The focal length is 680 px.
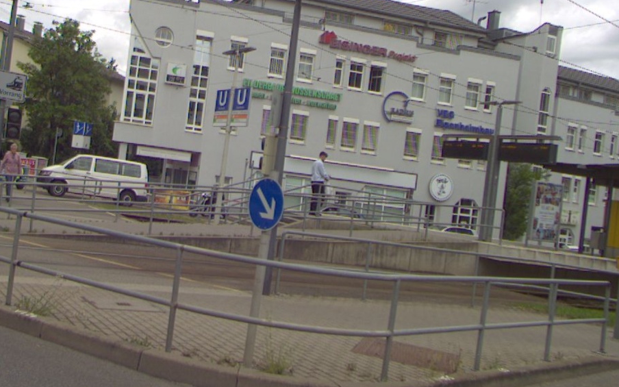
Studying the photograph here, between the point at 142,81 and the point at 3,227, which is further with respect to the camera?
the point at 142,81

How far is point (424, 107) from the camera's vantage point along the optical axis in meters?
40.1

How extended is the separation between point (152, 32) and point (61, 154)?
14209mm

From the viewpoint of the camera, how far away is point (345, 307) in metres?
9.64

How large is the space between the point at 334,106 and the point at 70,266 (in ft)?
96.5

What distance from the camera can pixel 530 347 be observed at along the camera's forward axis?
8950mm

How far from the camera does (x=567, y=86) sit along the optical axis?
50.4 meters

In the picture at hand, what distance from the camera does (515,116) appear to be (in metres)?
44.3

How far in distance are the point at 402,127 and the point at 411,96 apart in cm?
176

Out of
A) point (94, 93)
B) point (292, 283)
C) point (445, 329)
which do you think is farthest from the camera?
point (94, 93)

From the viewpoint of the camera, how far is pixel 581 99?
48.5 metres

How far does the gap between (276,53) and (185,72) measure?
215 inches

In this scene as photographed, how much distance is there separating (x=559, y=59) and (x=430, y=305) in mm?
37115

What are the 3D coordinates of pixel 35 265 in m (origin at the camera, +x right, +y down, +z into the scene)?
(-3.76, 0.97, 8.89)

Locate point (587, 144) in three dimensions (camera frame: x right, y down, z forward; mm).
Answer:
(18164, -3222, 49262)

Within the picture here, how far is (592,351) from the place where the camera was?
31.4 feet

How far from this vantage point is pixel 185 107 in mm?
34713

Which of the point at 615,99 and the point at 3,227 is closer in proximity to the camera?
the point at 3,227

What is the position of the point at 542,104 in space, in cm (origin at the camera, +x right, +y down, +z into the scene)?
(1446, -551, 4607)

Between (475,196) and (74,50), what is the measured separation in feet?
88.1

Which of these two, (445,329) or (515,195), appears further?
(515,195)

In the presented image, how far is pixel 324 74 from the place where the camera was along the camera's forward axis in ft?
123

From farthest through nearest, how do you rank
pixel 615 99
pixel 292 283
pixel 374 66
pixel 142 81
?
pixel 615 99
pixel 374 66
pixel 142 81
pixel 292 283
